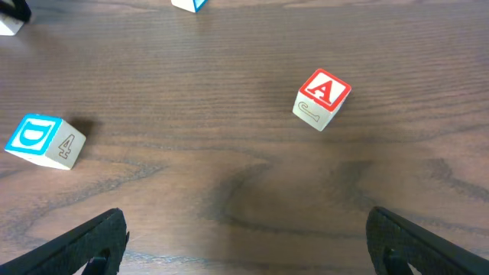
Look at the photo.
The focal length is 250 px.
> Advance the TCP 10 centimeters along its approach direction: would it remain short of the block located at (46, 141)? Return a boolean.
false
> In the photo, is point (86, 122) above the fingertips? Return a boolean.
true
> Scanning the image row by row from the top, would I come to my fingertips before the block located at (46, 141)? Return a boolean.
false
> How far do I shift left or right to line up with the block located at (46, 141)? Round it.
left by 13 centimeters
